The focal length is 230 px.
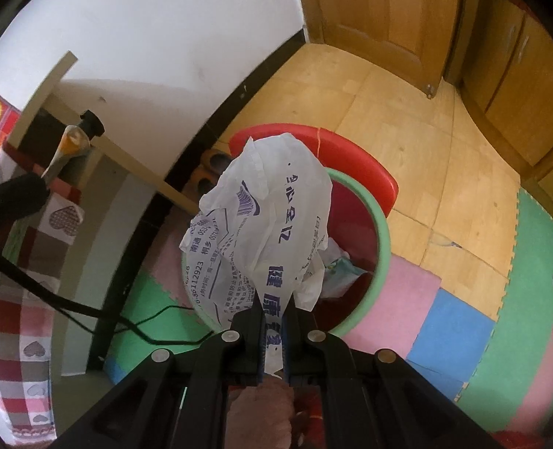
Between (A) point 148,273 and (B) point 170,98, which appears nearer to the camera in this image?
(B) point 170,98

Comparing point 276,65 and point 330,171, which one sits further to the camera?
point 276,65

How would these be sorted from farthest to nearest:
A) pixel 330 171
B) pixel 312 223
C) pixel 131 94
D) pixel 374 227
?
pixel 131 94
pixel 330 171
pixel 374 227
pixel 312 223

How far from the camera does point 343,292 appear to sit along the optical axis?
27.7 cm

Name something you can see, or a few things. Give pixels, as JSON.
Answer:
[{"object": "heart-patterned patchwork cloth", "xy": [35, 321]}]

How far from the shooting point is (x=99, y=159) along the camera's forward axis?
0.274 metres

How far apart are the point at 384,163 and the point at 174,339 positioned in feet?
3.454

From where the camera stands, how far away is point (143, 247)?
85.4 cm

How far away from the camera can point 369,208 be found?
0.241 metres

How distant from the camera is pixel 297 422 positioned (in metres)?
0.327

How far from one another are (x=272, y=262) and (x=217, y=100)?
979 mm

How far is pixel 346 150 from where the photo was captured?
0.932 ft

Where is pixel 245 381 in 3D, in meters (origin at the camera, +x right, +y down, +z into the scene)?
(-0.011, 0.054, 0.063)

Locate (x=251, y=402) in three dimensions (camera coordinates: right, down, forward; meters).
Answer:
(-0.055, 0.394, 0.387)

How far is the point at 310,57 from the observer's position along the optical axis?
1069 mm

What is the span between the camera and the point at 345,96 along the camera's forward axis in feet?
2.977

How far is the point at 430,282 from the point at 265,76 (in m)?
1.206

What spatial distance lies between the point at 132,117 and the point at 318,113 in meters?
0.751
